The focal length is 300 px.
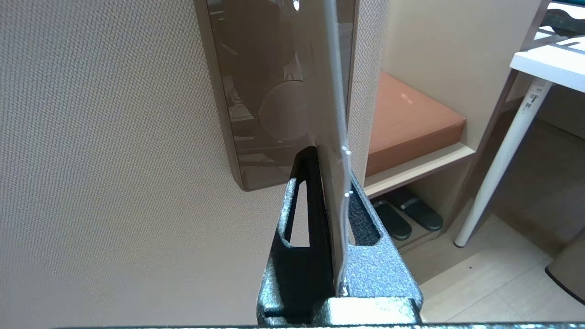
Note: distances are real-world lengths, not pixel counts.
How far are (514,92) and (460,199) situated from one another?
40.5 cm

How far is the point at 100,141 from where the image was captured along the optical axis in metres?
0.144

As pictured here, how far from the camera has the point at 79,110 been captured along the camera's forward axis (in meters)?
0.133

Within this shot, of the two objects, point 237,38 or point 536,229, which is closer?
point 237,38

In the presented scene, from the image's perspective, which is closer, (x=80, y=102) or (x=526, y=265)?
(x=80, y=102)

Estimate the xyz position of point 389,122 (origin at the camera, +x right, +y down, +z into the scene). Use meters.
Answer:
(0.279, -0.145, 0.843)

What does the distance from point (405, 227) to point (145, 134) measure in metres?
1.071

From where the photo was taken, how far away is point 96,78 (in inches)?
5.03

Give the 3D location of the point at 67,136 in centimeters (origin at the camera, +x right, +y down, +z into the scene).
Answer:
(-10.6, -1.7, 13.7)

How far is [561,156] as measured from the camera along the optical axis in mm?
1443

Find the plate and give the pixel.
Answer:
[326, 122]

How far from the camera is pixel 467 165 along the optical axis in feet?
3.015

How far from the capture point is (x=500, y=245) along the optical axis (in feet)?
3.618

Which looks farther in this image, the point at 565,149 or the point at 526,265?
the point at 565,149

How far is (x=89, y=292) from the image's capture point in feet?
0.662

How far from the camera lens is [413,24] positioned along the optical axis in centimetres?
92.3

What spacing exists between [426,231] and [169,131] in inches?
43.77

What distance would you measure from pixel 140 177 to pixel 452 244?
3.974ft
